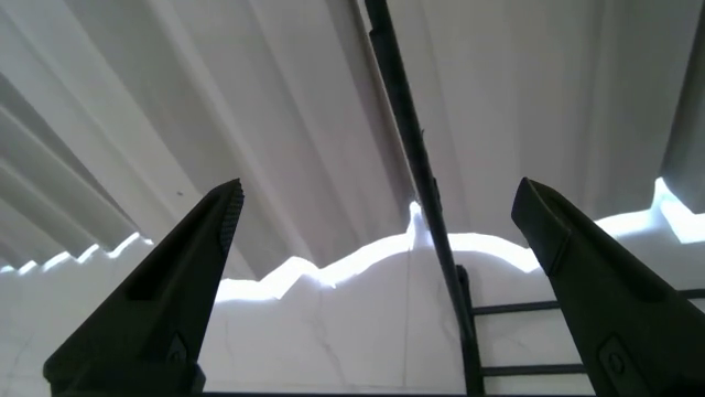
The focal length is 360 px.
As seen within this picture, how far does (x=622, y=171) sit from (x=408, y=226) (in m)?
0.540

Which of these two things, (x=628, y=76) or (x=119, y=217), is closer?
(x=628, y=76)

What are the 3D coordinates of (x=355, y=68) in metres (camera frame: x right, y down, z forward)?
(0.010, -0.286, 0.756)

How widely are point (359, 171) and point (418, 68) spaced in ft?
1.010

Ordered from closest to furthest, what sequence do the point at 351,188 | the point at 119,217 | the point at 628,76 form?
the point at 628,76 < the point at 351,188 < the point at 119,217

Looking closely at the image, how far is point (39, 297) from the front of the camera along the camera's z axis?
4.541ft

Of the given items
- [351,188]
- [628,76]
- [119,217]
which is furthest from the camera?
[119,217]

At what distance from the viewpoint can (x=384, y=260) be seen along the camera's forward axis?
100.5cm

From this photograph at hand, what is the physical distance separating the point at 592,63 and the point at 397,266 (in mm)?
637

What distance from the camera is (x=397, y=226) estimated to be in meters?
1.043

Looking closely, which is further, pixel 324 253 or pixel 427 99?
pixel 324 253

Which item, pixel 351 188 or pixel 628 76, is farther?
pixel 351 188

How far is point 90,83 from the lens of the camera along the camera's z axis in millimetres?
770

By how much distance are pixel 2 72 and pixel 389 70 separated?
0.919 m

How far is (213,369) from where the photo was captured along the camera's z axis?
3.101 feet

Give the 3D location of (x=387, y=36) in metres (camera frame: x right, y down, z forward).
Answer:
(0.034, -0.154, 0.329)

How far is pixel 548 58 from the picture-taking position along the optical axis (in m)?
0.682

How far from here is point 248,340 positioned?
0.970m

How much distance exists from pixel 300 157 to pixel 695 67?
84.1 cm

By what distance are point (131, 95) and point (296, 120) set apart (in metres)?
0.375

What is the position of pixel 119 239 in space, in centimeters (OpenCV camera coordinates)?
(-94.1, 15.0, 143.6)

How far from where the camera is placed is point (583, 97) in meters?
0.725

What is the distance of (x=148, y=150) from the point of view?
881 mm
